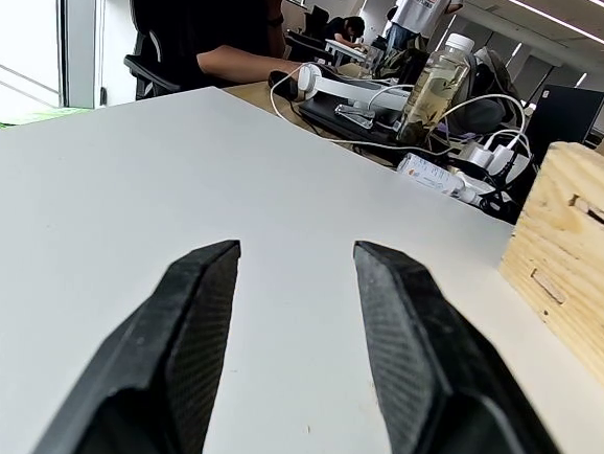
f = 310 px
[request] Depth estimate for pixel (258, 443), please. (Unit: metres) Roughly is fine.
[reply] 0.13 m.
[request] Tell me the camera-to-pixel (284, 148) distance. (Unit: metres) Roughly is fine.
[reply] 0.42 m.
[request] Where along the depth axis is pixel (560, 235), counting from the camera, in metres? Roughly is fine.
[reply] 0.28 m.
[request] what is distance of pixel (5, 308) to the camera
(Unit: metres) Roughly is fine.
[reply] 0.14 m.
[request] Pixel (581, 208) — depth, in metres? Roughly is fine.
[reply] 0.27 m.
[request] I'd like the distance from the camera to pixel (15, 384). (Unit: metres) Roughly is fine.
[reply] 0.12 m.
